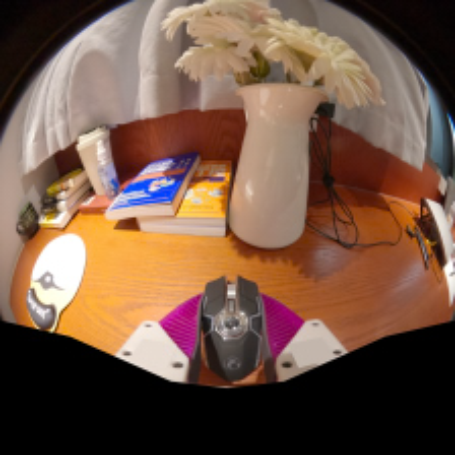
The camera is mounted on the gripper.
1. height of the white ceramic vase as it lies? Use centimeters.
21.4 cm
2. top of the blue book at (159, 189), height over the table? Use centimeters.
6.3 cm
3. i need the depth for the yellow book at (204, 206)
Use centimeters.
28.0 cm
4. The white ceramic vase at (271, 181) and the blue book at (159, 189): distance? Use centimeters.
18.6 cm
